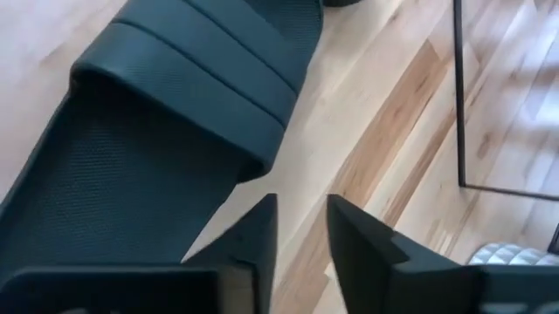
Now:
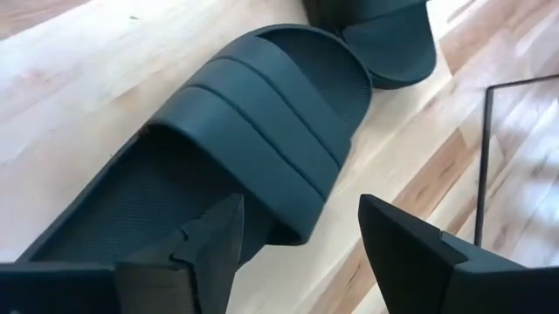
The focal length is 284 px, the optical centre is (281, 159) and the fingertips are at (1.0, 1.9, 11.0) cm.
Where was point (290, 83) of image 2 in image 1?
[222, 6]
